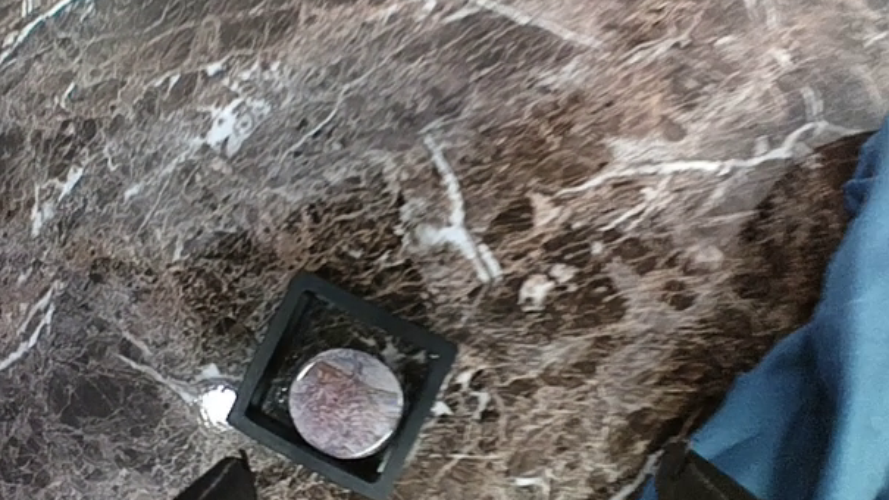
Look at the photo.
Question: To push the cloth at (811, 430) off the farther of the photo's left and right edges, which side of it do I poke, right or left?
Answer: right

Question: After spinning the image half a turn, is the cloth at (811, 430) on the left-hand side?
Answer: yes

